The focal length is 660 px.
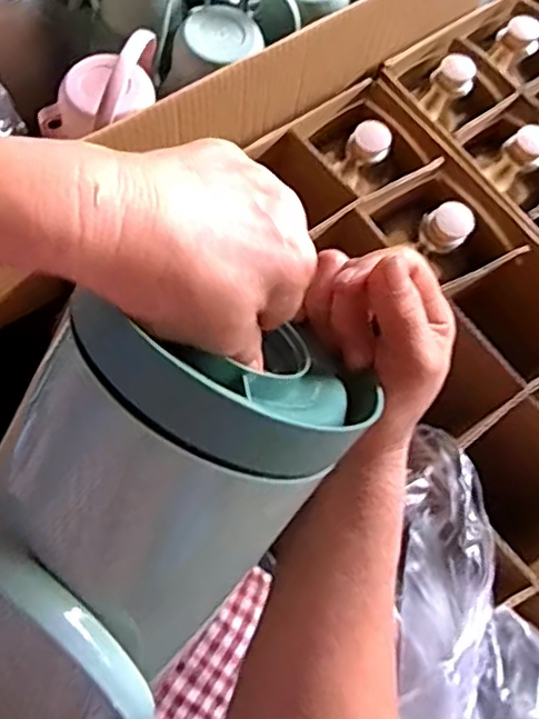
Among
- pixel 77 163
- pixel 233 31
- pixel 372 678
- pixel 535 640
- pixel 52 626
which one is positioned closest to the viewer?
pixel 77 163

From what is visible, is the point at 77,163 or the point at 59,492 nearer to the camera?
the point at 77,163

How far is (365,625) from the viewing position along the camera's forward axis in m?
0.323

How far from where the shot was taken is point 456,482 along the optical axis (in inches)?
21.89

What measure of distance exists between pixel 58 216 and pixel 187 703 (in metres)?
0.323

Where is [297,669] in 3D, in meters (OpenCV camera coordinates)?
(0.011, 0.136, 0.321)

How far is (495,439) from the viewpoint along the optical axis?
0.812 metres

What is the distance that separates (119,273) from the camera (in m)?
0.219

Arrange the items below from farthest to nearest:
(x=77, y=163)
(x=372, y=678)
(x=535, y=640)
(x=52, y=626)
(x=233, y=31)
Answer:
(x=233, y=31)
(x=535, y=640)
(x=372, y=678)
(x=52, y=626)
(x=77, y=163)

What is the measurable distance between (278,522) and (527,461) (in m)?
0.543

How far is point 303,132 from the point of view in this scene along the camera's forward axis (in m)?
0.729

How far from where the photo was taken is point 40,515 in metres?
0.286

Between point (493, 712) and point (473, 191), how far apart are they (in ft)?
1.568

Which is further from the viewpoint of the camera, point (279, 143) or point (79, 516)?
point (279, 143)

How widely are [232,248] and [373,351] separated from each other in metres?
0.110

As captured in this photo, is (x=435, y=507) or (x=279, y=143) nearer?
(x=435, y=507)

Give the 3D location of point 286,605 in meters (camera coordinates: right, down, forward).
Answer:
(0.006, 0.114, 0.337)

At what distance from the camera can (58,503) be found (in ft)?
0.931

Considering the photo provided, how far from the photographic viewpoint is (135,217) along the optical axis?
215mm

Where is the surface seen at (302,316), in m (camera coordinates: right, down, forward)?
(0.016, -0.023, 0.334)

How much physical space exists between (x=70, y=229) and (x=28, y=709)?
0.867 feet

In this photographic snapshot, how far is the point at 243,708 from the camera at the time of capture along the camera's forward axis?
0.333 meters

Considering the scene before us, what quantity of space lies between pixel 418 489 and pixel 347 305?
12.59 inches
